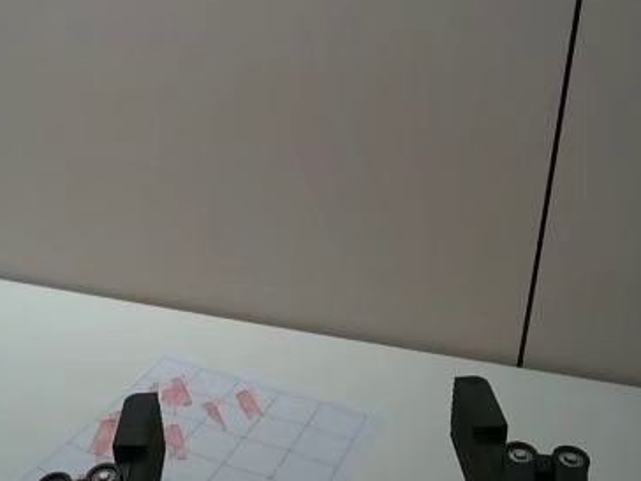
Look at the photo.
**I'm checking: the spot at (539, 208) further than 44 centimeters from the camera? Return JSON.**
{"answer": true}

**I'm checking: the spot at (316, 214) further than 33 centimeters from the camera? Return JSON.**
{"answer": true}

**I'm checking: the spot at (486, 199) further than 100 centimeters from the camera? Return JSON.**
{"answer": false}

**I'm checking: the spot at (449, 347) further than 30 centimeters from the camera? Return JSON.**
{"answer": true}

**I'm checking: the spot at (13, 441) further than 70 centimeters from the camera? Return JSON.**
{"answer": false}

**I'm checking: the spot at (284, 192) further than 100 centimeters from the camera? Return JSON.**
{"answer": false}

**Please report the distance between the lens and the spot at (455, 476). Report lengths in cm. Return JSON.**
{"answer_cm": 51.4}

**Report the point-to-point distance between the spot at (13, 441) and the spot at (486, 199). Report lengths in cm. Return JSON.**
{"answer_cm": 42.6}

